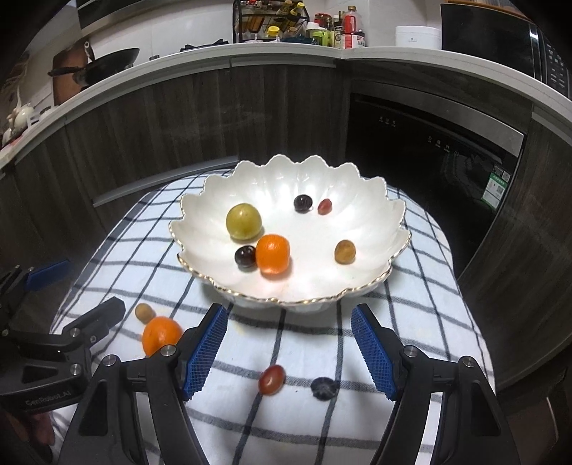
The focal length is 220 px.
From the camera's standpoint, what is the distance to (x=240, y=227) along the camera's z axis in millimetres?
275

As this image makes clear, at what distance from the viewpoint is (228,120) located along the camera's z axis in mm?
603

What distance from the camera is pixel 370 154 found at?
656 mm

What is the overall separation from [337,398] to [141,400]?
18.4 cm

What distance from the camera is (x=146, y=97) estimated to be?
0.442m

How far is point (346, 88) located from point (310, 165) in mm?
534

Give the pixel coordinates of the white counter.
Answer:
[286, 53]

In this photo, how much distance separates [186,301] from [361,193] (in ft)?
0.922

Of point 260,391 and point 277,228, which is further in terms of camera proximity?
point 277,228

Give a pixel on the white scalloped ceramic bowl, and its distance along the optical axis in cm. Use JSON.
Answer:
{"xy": [200, 229], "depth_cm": 27.4}

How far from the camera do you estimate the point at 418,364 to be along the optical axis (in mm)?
63

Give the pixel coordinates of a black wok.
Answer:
[114, 59]

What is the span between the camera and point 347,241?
0.833 feet

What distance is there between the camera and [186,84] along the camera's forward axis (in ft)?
1.550

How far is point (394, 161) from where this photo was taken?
1.853 ft

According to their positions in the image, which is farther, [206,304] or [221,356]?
[206,304]

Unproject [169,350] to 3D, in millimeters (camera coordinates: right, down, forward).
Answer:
(-47, 41, 71)

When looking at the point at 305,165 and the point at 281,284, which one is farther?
the point at 305,165

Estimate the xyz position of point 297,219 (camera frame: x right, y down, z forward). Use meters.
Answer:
(0.012, -0.041, 0.330)
